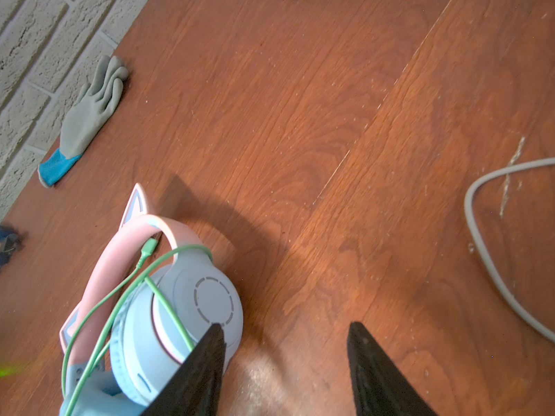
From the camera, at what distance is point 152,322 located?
0.139 meters

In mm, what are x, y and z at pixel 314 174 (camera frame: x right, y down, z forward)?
(32, -27, 203)

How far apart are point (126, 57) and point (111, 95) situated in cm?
8.9

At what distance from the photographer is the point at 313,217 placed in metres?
0.193

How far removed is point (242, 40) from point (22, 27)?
0.432 meters

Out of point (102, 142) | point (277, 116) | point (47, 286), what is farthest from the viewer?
point (102, 142)

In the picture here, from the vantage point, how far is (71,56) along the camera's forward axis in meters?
0.478

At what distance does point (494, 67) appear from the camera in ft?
0.531

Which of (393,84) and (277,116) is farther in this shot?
(277,116)

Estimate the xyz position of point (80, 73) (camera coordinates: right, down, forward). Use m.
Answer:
(-0.411, -0.266, 0.500)

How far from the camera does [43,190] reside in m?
0.425

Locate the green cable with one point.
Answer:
(189, 247)

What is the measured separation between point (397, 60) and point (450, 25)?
0.146 ft

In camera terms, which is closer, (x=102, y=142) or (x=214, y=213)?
(x=214, y=213)

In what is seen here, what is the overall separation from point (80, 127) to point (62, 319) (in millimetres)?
277

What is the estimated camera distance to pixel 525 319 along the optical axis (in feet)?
0.405

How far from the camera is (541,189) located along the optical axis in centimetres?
13.5

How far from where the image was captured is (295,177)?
210mm
